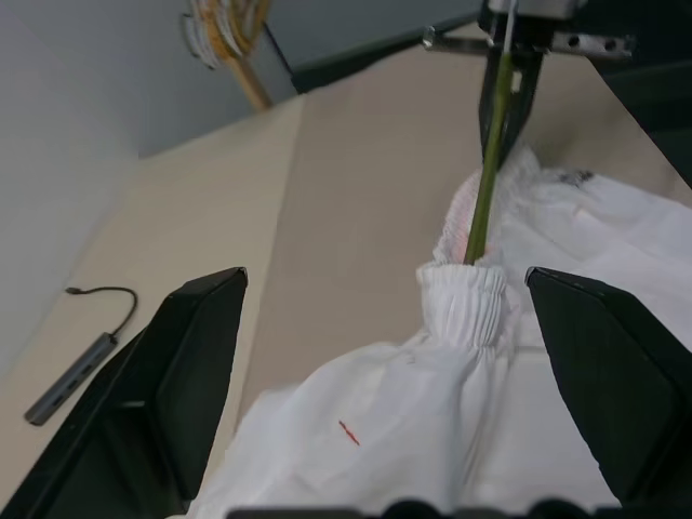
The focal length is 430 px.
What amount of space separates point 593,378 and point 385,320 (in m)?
0.25

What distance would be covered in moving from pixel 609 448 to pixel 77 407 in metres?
0.09

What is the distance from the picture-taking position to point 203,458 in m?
0.07

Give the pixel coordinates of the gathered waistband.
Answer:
(463, 305)

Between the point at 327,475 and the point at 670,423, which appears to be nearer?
the point at 670,423

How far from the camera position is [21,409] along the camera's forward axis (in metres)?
0.45

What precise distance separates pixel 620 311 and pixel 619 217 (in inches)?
10.37

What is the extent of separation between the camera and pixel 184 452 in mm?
68

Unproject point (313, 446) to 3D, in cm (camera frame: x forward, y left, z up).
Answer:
(28.0, 2.1, -12.3)

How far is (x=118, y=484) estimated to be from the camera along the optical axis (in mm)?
60

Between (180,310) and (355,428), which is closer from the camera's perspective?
(180,310)

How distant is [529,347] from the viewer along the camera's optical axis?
271mm

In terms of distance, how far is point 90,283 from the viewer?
1.864 feet

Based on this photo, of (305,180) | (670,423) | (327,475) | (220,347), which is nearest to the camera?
(670,423)

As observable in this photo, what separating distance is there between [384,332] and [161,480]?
10.18 inches

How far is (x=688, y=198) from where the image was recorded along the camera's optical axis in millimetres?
297

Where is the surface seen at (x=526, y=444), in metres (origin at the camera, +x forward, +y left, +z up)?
(0.239, -0.103, -0.105)

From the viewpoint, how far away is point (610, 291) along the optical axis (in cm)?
7.9
